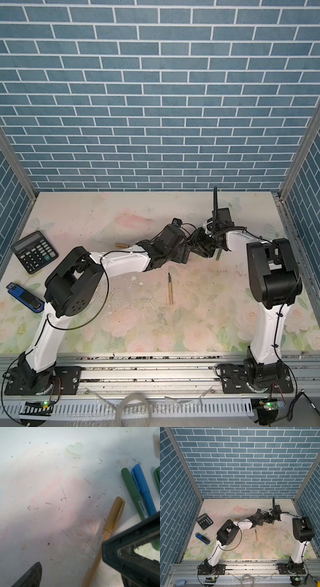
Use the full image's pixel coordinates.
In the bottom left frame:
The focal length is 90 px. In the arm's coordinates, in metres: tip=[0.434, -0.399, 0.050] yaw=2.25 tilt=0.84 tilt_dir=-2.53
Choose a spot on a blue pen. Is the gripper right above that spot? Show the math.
Blue pen: pixel (143, 490)
Spot straight below the gripper: (77, 562)
Error right in the image: about 0.112 m
Error up in the image: about 0.104 m
Image right, in the arm's axes = (cos(yaw), sin(yaw)) = (cos(2.25), sin(2.25)) = (-0.628, 0.778)
Image up, in the arm's axes = (-sin(yaw), cos(yaw)) = (-0.778, -0.628)
Move = error right * image right + error up * image up = 0.112 * (-0.628, 0.778) + 0.104 * (-0.778, -0.628) = (-0.151, 0.022) m
Goal = tip + move = (0.434, -0.399) + (-0.151, 0.022) = (0.283, -0.377) m
Length of the move = sqrt((-0.151)^2 + 0.022^2) = 0.153 m
Lined up (within 0.02 m)? 0.153 >= 0.02, so no
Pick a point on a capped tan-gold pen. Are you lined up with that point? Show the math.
Capped tan-gold pen: pixel (109, 530)
Spot straight below the gripper: (77, 562)
Error right in the image: about 0.046 m
Error up in the image: about 0.040 m
Image right, in the arm's axes = (cos(yaw), sin(yaw)) = (cos(2.25), sin(2.25)) = (-0.628, 0.778)
Image up, in the arm's axes = (-sin(yaw), cos(yaw)) = (-0.778, -0.628)
Move = error right * image right + error up * image up = 0.046 * (-0.628, 0.778) + 0.040 * (-0.778, -0.628) = (-0.060, 0.011) m
Goal = tip + move = (0.434, -0.399) + (-0.060, 0.011) = (0.374, -0.388) m
Length of the move = sqrt((-0.060)^2 + 0.011^2) = 0.061 m
Lined up (within 0.02 m)? 0.061 >= 0.02, so no
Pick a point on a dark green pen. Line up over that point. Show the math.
Dark green pen: pixel (133, 496)
Spot straight below the gripper: (77, 562)
Error right in the image: about 0.095 m
Error up in the image: about 0.094 m
Image right, in the arm's axes = (cos(yaw), sin(yaw)) = (cos(2.25), sin(2.25)) = (-0.628, 0.778)
Image up, in the arm's axes = (-sin(yaw), cos(yaw)) = (-0.778, -0.628)
Move = error right * image right + error up * image up = 0.095 * (-0.628, 0.778) + 0.094 * (-0.778, -0.628) = (-0.133, 0.015) m
Goal = tip + move = (0.434, -0.399) + (-0.133, 0.015) = (0.301, -0.384) m
Length of the move = sqrt((-0.133)^2 + 0.015^2) = 0.134 m
Lined up before the move (within 0.02 m)? 0.134 >= 0.02, so no
